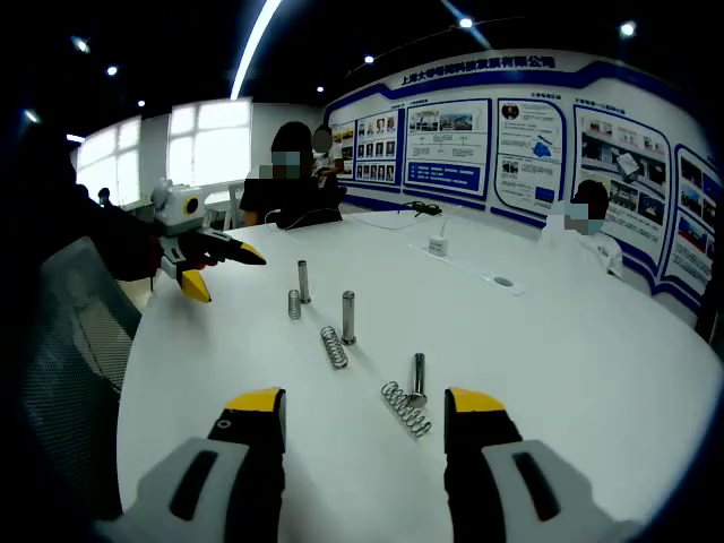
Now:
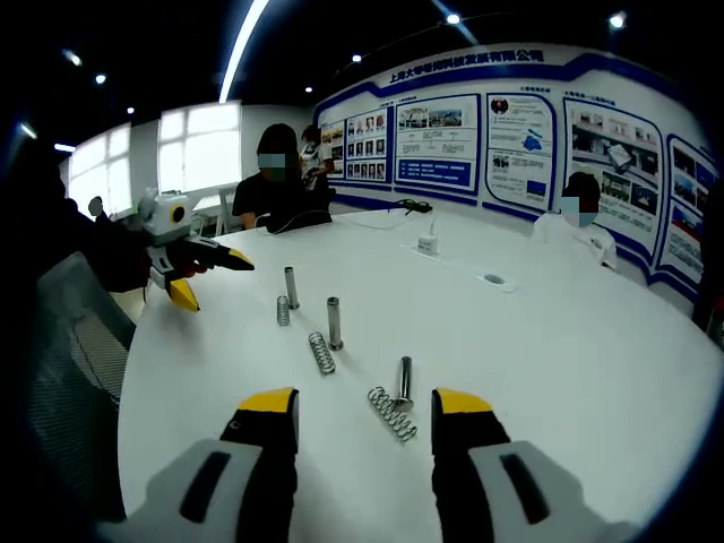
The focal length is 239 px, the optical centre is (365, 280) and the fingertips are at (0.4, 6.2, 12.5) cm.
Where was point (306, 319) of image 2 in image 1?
[317, 313]
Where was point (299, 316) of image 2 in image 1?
[310, 310]
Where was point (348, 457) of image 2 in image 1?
[361, 452]
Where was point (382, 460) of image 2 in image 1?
[394, 456]
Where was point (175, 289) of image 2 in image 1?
[187, 279]
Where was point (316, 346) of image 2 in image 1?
[328, 340]
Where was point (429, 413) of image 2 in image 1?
[442, 412]
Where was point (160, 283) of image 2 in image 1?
[171, 273]
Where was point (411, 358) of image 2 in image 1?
[424, 355]
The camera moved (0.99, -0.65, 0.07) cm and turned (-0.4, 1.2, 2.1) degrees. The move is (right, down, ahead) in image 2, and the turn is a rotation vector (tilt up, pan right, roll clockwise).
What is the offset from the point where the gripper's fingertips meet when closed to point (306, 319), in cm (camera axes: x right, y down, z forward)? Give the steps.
In image 1: (317, 313)
Lens distortion: small
With the camera's turn undone = (317, 313) rotated by (0.4, -1.2, -2.1) degrees = (313, 313)
Parallax in x = 313 - 306 = 7 px, too small to triangulate
Estimated depth: about 29.1 cm
Right of the camera: about -7.5 cm
Down from the camera: about 4.9 cm
From the fingertips = (right, down, depth) - fingertips = (-7.5, 4.9, 29.1) - (0.4, 6.2, 12.5) = (-7.9, -1.3, 16.6) cm
Between the fingers? no
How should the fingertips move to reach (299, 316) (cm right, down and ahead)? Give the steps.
In image 1: (310, 310)
Lens distortion: small
With the camera's turn undone = (310, 310) rotated by (0.4, -1.2, -2.1) degrees = (306, 311)
Parallax in x = 306 - 299 = 7 px, too small to triangulate
Estimated depth: about 29.7 cm
Right of the camera: about -8.6 cm
Down from the camera: about 4.6 cm
From the fingertips = (right, down, depth) - fingertips = (-8.6, 4.6, 29.7) - (0.4, 6.2, 12.5) = (-9.0, -1.6, 17.2) cm
Between the fingers? no
